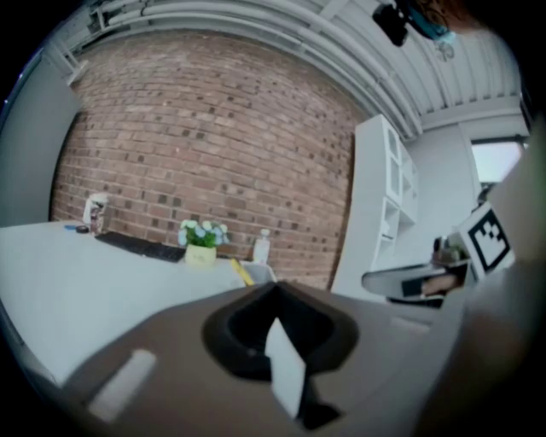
From where this photo was taken, how far away is the knife at (243, 272)? Tell me briefly.
=> Somewhere near 11.4 inches.
How far does the camera sit from the spot at pixel (333, 302)? Answer in a sentence.
=> The camera is 2.5 inches from the spot at pixel (333, 302).
Camera-to-spot at pixel (177, 140) range? Tell me briefly.
=> Close to 18.9 inches.
Camera distance of the spot at pixel (304, 156)? Tell me briefly.
=> About 29.0 inches.
Work out how far the spot at pixel (354, 177) is from the camera's viewpoint. Tell me briefly.
=> 32.4 inches from the camera.
Could you figure out which of the spot at pixel (318, 167) and the spot at pixel (179, 268) is farther away? Answer in a sentence.
=> I'd go with the spot at pixel (318, 167).
How much distance lies between the knife at (243, 272) and the spot at pixel (318, 167), point to point? Answer in a sentence.
=> It's about 30.1 inches.
